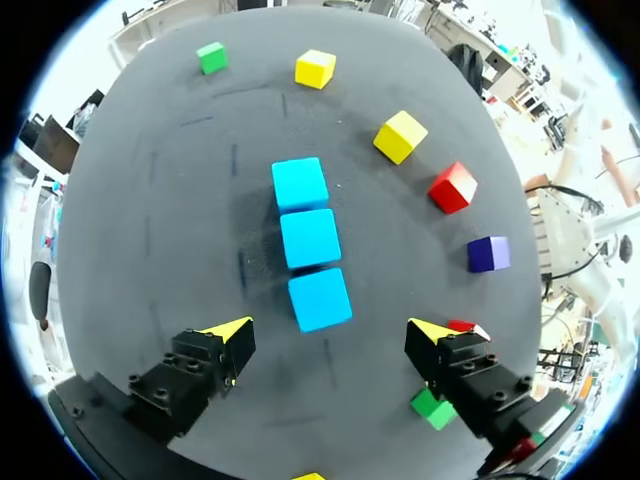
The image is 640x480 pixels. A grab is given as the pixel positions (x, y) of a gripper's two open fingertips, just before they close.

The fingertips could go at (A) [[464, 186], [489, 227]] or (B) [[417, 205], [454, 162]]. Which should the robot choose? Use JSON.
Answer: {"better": "B", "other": "finger_hits_object"}

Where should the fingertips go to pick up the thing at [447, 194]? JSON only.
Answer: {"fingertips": [[428, 170], [464, 211]]}

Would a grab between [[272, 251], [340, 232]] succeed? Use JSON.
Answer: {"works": true}

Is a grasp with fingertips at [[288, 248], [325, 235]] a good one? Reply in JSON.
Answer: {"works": false, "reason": "too_narrow"}

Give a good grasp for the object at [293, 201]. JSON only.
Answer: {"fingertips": [[268, 251], [346, 238]]}

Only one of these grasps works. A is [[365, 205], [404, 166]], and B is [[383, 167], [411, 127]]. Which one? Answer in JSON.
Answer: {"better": "B", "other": "finger_hits_object"}

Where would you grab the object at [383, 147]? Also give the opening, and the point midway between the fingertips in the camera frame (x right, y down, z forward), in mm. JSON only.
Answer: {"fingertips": [[374, 124], [418, 163]], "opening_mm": 53, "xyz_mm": [60, -90, 165]}

